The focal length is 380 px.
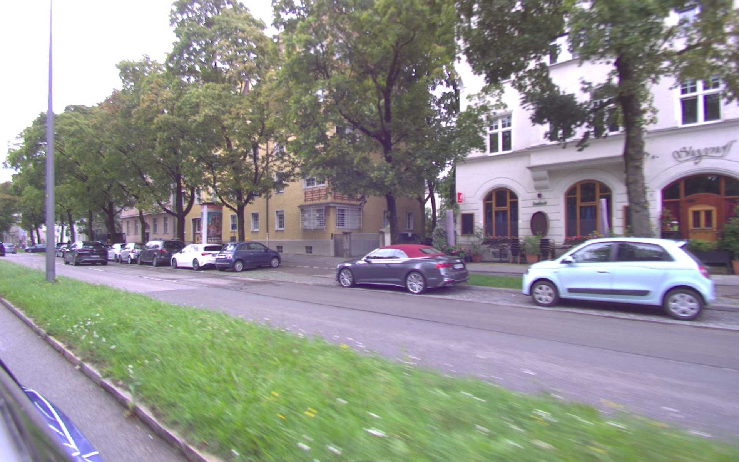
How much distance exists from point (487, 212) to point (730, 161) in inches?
370

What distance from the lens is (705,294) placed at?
7.11m

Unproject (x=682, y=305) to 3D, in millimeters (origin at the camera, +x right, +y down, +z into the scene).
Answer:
(6023, 1381, 7244)

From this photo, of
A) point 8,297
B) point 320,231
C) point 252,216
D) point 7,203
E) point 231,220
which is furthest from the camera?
point 7,203

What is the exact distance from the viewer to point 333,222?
27965 mm

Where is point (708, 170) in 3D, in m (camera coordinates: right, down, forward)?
(12.82, -2.14, 14.29)

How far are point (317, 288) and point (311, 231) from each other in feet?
54.1

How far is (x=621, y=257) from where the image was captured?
8168mm

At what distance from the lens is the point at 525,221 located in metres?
18.6

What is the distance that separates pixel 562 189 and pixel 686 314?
11.3 meters

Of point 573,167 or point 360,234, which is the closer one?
point 573,167

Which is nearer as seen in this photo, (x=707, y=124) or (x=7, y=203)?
(x=707, y=124)

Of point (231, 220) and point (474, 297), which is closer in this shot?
point (474, 297)

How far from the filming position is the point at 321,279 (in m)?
16.0

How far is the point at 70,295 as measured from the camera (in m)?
7.56

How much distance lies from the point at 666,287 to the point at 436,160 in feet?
25.9

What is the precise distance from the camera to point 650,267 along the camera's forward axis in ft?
24.9

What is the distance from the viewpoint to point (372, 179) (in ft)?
46.2

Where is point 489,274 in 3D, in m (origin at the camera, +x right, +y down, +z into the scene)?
(4.93, 1.72, 15.07)

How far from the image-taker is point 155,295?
10.8 m

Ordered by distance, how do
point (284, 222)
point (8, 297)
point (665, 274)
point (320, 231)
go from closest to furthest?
point (665, 274), point (8, 297), point (320, 231), point (284, 222)

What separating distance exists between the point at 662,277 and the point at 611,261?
90 cm

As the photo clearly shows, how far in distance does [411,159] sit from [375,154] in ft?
10.4
